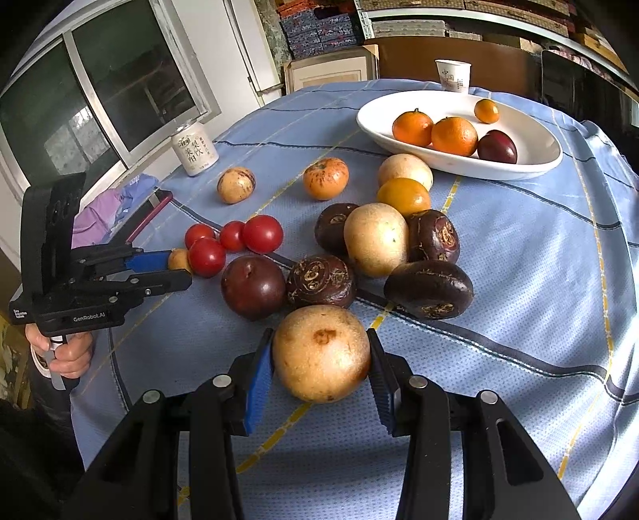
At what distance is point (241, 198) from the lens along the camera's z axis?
0.26 m

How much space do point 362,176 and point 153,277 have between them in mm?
209

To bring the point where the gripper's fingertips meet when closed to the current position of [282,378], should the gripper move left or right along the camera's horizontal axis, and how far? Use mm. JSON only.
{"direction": "left", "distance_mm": 18}

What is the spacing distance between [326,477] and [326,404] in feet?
0.13

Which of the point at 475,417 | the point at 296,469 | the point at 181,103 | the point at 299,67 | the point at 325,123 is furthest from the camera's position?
the point at 299,67

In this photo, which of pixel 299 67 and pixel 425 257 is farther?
pixel 299 67

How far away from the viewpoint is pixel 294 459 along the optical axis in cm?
9.5

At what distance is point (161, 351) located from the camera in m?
0.15

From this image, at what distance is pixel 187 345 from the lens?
15.3 cm

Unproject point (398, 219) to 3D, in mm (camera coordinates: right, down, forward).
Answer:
(45, -31, 136)

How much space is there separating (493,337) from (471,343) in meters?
0.01

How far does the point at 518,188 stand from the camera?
0.558ft

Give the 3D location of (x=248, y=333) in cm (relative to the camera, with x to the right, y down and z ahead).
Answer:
(-4.7, 3.9, 15.0)

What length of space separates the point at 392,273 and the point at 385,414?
0.241 feet

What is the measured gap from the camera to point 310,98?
512mm

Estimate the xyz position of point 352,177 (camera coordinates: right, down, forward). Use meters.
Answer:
(0.031, -0.095, 0.230)

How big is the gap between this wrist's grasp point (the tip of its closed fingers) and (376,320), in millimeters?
33

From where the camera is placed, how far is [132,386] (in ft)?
0.43

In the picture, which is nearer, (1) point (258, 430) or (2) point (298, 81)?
(1) point (258, 430)

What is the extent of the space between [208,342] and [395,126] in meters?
0.26

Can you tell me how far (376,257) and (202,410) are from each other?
0.11 m

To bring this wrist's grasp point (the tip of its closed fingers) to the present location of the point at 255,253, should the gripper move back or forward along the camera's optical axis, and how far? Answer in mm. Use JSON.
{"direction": "forward", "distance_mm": 64}

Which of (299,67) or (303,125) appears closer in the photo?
(303,125)

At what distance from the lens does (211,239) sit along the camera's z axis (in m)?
0.19

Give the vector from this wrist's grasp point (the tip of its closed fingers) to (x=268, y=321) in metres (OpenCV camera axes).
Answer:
(-0.035, -0.006, 0.023)

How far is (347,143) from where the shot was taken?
28.4cm

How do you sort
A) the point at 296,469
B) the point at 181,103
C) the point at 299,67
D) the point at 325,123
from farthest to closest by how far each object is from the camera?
the point at 299,67, the point at 181,103, the point at 325,123, the point at 296,469
